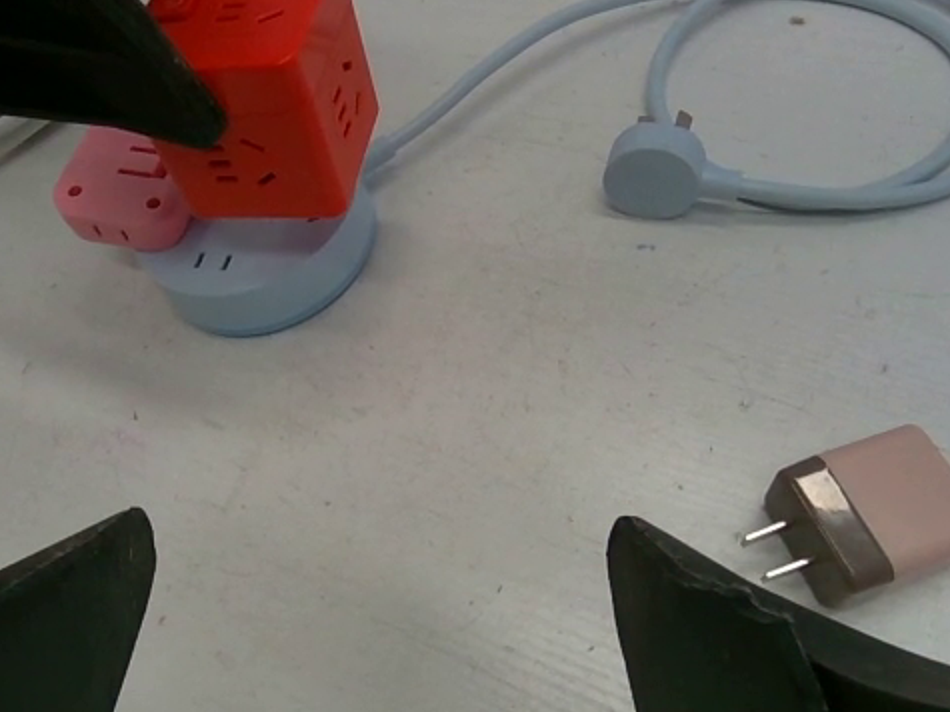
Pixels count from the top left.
With a left-right mirroring error, which side of the gripper would the plug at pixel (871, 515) show up on in the camera image, left or right?
Answer: left
Which direction, right or left, would the red cube socket need to go to end up on the other side of the plug as seen by the camera?
Answer: right
To set a sponge in the same half of the image as the red cube socket, should the robot put it in the left or right half?
Answer: left
Reading the image line by line, starting at the top like a page of text, which of the red cube socket or the plug comes later?
Answer: the plug
